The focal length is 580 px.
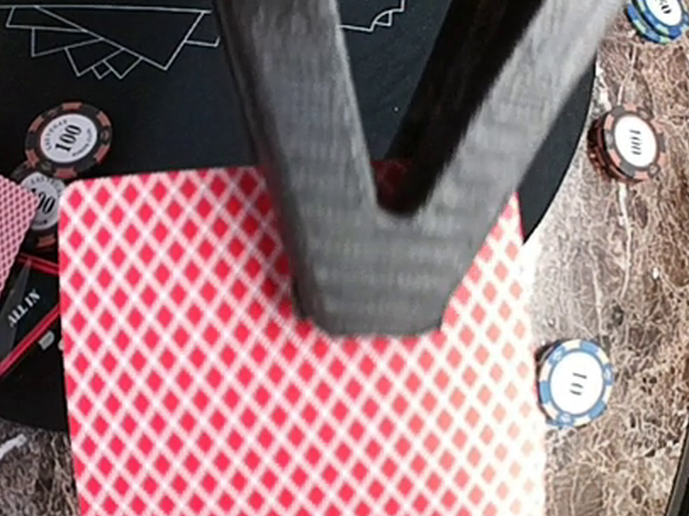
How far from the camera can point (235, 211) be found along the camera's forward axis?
2.97 inches

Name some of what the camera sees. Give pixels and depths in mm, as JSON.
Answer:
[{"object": "red diamond-backed card", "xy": [297, 511], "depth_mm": 70}]

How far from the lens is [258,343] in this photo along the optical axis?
0.240 ft

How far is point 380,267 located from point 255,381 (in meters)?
0.022

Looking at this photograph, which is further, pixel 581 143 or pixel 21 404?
pixel 581 143

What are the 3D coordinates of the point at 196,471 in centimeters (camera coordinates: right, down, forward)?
(-1.9, 2.7, 7.0)

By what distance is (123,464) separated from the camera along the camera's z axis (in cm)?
6.9

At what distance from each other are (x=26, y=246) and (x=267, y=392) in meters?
0.200

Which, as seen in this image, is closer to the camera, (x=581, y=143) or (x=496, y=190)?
(x=496, y=190)

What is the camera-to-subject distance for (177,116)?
246mm

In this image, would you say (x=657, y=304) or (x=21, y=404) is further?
(x=657, y=304)

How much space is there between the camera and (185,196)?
0.075 metres

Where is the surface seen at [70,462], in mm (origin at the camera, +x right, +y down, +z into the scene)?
(-120, 90, 226)

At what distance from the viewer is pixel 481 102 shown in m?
0.061

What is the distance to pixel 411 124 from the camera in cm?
8.2

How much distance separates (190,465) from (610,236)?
0.827 ft

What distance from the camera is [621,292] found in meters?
0.266
